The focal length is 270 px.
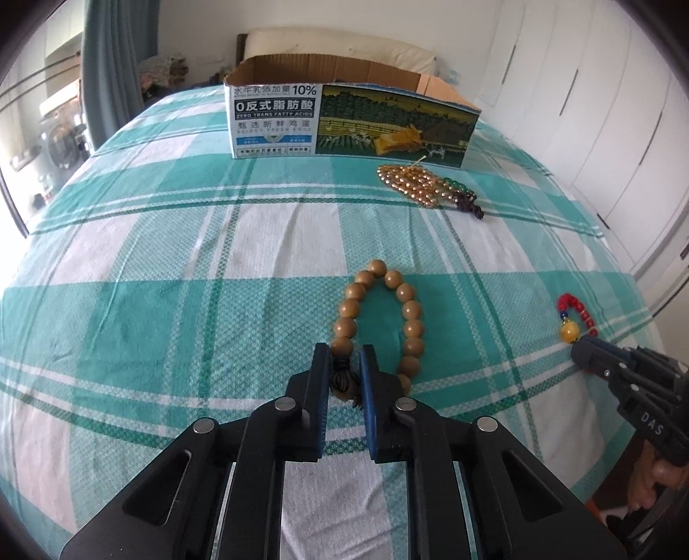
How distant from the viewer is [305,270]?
160 millimetres

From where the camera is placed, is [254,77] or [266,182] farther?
[254,77]

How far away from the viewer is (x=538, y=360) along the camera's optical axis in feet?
0.46

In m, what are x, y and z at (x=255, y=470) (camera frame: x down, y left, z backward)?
(0.044, 0.021, -0.050)

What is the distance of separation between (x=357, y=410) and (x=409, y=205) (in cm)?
17.4

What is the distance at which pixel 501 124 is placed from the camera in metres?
1.86

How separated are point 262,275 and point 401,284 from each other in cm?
8.3

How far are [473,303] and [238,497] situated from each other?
0.550 feet

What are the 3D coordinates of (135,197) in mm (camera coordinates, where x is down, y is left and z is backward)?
(-83, 195, -185)

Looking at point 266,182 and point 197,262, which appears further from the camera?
point 266,182

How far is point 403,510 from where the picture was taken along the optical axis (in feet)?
0.28

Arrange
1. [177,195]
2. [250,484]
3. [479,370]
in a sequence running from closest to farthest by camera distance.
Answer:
[250,484], [479,370], [177,195]

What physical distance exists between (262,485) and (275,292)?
0.362ft

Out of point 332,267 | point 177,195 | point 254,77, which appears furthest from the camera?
point 254,77

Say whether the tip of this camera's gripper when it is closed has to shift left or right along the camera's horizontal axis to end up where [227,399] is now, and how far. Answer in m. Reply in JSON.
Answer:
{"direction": "left", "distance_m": 0.053}

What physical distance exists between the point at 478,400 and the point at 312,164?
0.793 feet

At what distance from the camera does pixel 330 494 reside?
88 millimetres

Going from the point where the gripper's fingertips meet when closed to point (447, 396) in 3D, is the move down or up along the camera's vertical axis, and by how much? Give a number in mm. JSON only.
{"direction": "down", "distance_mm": 23}

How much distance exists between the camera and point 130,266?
0.14 meters

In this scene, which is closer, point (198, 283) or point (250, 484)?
point (250, 484)

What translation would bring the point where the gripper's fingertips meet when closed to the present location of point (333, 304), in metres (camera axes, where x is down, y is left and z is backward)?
(-0.024, 0.005, -0.018)

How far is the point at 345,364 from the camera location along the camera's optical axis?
117 millimetres

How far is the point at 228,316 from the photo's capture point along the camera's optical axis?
0.437 ft

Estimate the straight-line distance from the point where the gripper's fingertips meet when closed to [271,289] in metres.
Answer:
0.05

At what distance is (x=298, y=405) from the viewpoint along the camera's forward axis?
0.08 metres

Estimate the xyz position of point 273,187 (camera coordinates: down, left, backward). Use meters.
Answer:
(-0.084, 0.058, -0.210)

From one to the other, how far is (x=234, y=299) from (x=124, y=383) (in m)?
0.08
